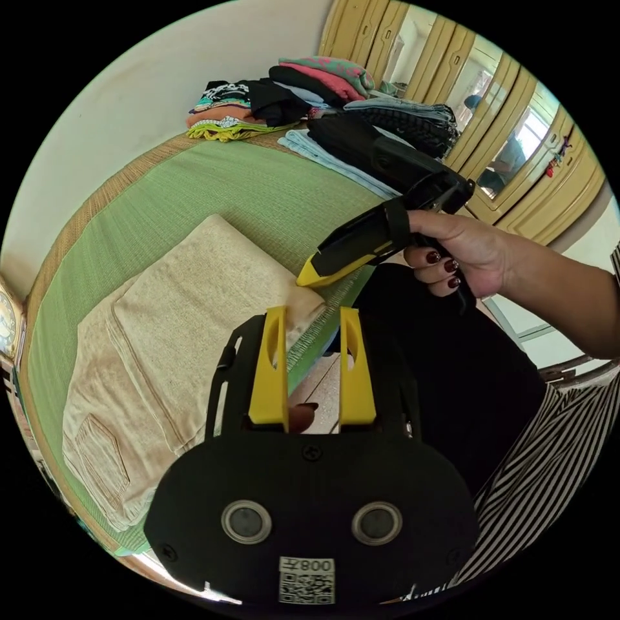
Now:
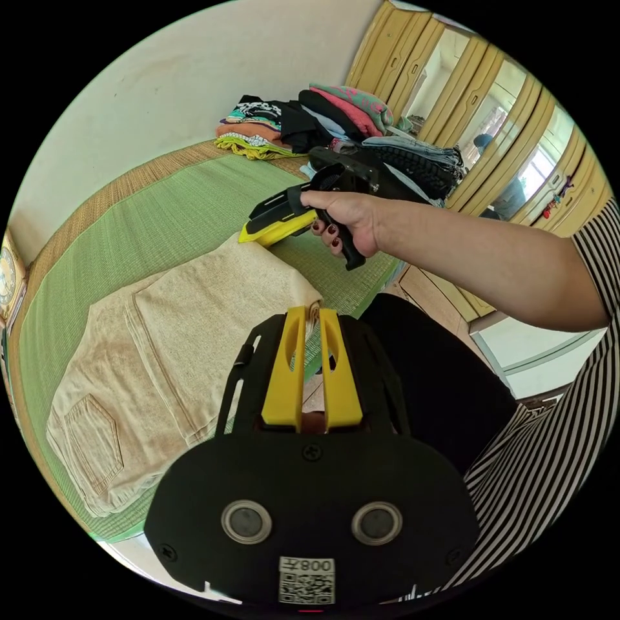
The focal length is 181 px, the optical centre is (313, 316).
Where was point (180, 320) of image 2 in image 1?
[157, 323]
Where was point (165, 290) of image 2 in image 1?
[139, 294]
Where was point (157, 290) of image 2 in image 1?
[132, 296]
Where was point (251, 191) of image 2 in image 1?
[226, 172]
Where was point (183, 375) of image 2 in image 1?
[166, 384]
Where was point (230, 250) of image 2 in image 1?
[204, 236]
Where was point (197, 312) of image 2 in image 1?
[173, 312]
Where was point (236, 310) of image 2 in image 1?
[214, 308]
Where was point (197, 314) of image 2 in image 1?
[173, 315]
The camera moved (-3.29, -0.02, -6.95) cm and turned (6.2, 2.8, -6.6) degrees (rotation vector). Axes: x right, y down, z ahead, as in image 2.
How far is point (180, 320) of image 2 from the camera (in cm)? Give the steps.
Match in image 1: (157, 323)
Lens distortion: too large to triangulate
Estimated depth ≈ 32.4 cm
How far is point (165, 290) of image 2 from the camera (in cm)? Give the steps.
Match in image 1: (139, 294)
Lens distortion: too large to triangulate
Estimated depth ≈ 33.4 cm
